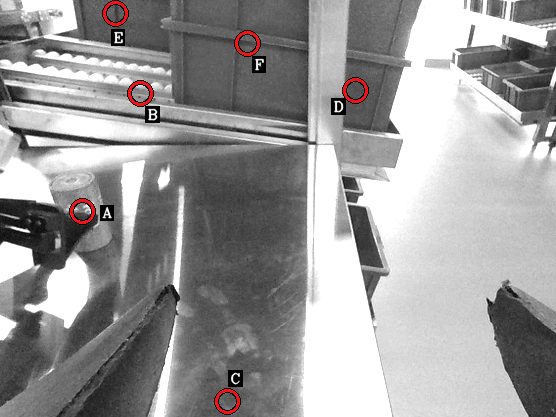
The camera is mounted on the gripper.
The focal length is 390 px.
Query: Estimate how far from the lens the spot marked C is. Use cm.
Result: 30.1 centimeters.
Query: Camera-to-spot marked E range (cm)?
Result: Estimated at 116.8 centimeters.
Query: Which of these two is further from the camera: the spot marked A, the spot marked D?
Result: It would be the spot marked D.
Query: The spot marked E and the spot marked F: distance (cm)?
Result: 64.0 centimeters or so.
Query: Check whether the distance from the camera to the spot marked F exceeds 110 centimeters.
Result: no
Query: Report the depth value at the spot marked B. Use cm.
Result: 95.4 centimeters or so.
